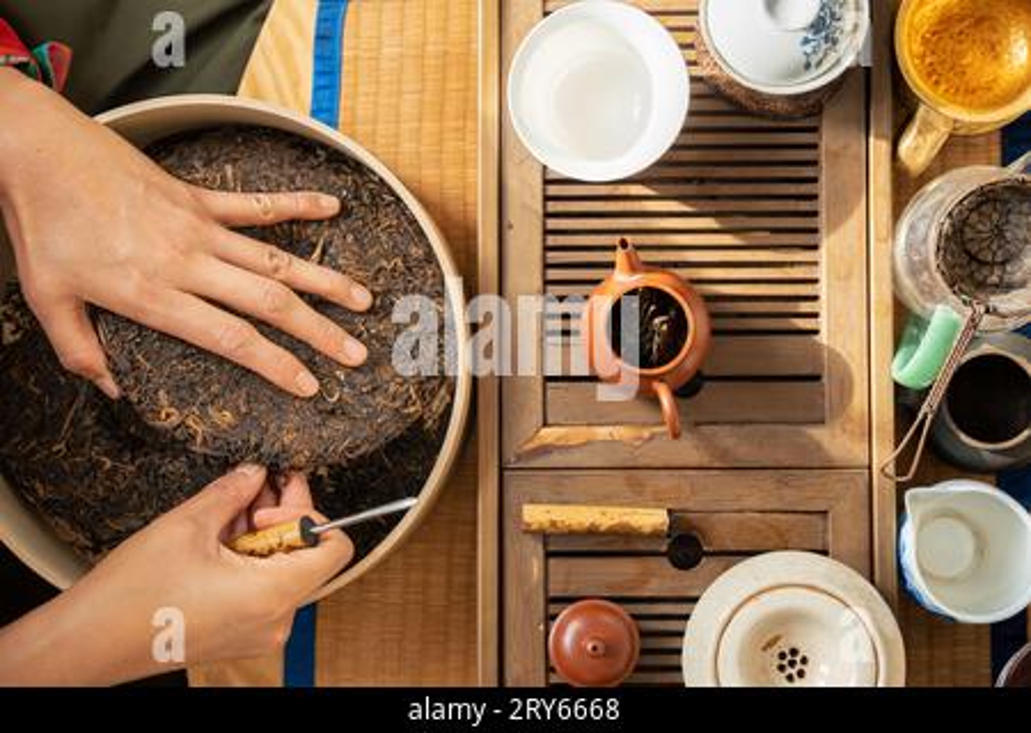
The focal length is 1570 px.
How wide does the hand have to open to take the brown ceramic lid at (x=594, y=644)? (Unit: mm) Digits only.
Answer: 44
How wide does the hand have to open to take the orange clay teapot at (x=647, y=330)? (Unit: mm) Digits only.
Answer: 60
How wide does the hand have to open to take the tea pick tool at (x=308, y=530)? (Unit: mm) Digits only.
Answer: 15
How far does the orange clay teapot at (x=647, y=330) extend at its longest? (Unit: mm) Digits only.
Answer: 97
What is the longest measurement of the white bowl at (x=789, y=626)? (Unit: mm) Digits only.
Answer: 102
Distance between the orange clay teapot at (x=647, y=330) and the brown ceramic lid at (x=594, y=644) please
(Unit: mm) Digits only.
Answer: 153
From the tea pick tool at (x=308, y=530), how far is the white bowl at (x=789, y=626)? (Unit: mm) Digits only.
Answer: 238
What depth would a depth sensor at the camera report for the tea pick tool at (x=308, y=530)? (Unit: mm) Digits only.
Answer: 756
